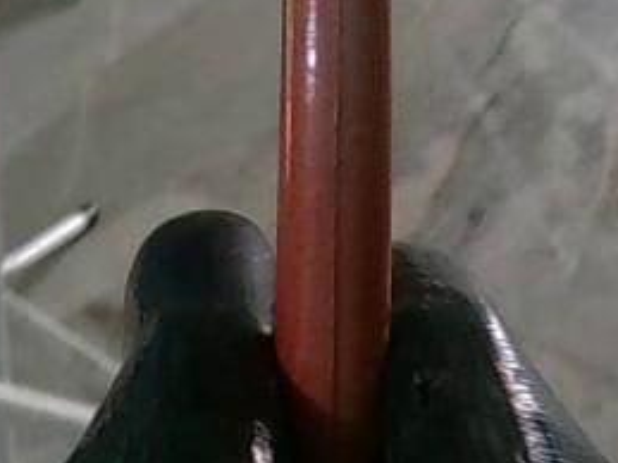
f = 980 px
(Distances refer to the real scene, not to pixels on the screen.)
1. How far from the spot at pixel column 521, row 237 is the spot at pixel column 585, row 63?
297 mm
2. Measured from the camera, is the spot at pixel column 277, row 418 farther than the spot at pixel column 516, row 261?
no
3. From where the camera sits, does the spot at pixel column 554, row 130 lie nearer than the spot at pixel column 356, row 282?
no
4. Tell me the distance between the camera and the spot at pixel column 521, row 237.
1041 mm
